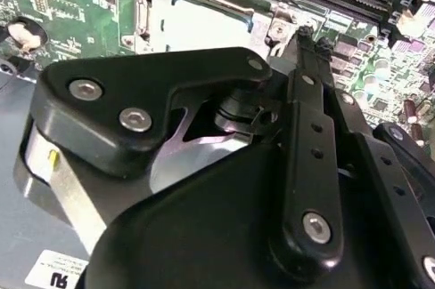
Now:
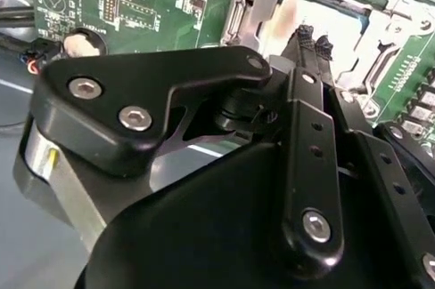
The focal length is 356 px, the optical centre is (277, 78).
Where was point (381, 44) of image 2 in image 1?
[271, 40]
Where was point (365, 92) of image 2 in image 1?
hidden
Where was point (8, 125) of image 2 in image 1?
out of view
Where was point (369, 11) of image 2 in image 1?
[252, 13]
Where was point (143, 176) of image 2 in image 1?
on the gripper
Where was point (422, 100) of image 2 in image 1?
hidden
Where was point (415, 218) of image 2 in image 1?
on the gripper
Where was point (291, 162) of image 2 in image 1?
on the gripper
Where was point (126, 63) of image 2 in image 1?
on the gripper
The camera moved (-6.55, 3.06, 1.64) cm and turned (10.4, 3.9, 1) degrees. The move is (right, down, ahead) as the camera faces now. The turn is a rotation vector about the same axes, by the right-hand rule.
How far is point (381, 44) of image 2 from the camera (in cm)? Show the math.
Match in image 1: (271, 40)
Lens distortion: small
Without the rotation = (271, 40) rotated by (-10.4, -3.9, -1) degrees = (247, 105)
Disparity in x = 247 - 381 = -134 px
Pixels from centre = 247 - 277 = -30 px
Depth = (focal length * move right - pixels from centre * move ahead) / disparity = (356 * (-6.55) - (-30) * 1.64) / (-134) = (-2331.8 - (-49.2)) / (-134) = -2282.6 / (-134) = 17.0 cm
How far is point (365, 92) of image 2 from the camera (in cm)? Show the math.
Match in image 1: hidden, so can't triangulate
Depth ~ 18.5 cm
